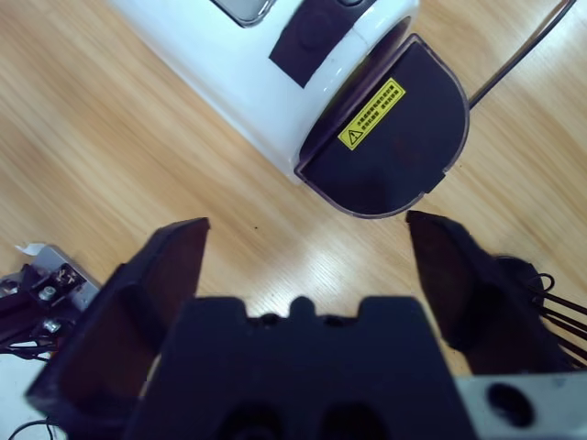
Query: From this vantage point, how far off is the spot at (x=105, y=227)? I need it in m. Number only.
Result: 0.346
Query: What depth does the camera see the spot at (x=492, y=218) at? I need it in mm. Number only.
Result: 332
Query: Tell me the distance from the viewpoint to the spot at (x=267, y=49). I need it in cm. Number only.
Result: 11.3
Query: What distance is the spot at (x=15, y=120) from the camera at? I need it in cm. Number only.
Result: 33.2
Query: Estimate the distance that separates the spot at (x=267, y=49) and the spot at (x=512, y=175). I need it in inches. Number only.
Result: 13.4
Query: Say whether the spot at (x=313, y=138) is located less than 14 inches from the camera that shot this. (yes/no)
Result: yes
